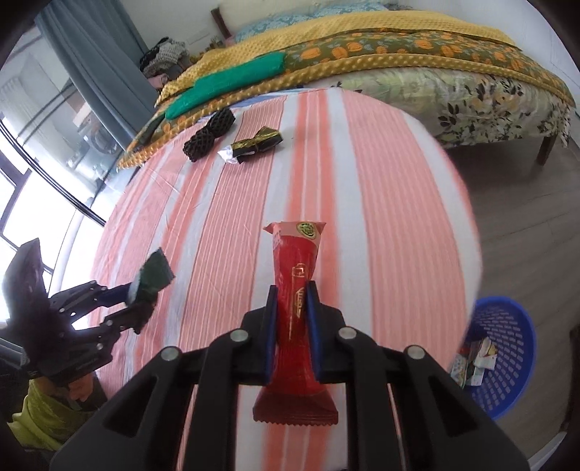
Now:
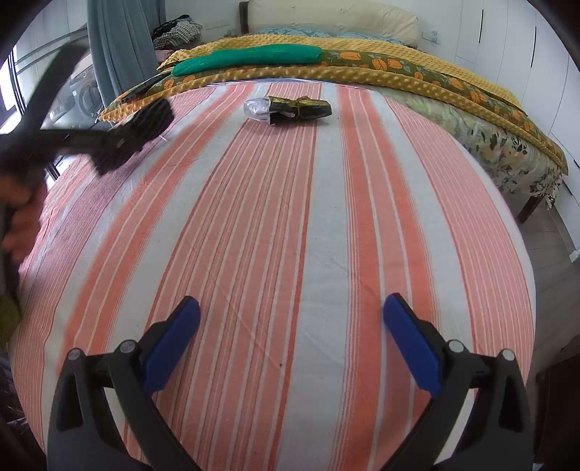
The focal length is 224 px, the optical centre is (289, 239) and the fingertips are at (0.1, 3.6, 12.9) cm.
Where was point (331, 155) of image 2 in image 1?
[280, 184]
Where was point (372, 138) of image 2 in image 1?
[316, 152]
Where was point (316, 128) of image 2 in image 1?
[273, 156]
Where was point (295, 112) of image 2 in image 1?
[254, 149]
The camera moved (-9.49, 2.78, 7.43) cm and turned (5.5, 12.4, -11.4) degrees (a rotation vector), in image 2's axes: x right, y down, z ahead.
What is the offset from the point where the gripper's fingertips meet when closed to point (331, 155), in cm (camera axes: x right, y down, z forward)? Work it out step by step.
Same point in image 1: (280, 184)
Lens distortion: small
With the camera's turn undone = (280, 184) rotated by (-5.5, -12.4, 11.4) degrees = (240, 200)
Shift in x = 240 - 331 = -91 px
Pixels from centre = 240 - 289 = -49 px
Depth = (focal length * move right - pixels from centre * move ahead) / shift = (224 * (-9.49) - (-49) * 7.43) / (-91) = (-2125.76 - (-364.07)) / (-91) = -1761.69 / (-91) = 19.4 cm
Right of the camera: about 3.9 cm
Down from the camera: about -7.8 cm
From the fingertips = (right, down, depth) - fingertips = (3.9, -7.8, 19.4) - (0.1, 3.6, 12.9) = (3.8, -11.4, 6.5) cm
Between the fingers? no
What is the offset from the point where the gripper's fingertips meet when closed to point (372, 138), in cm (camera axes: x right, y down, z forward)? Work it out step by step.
Same point in image 1: (316, 152)
Lens distortion: too large to triangulate
Depth by eye: about 20.9 cm
Right of the camera: about 8.8 cm
Down from the camera: about -10.8 cm
From the fingertips = (right, down, depth) - fingertips = (8.8, -10.8, 20.9) - (0.1, 3.6, 12.9) = (8.7, -14.4, 8.0) cm
Between the fingers? no
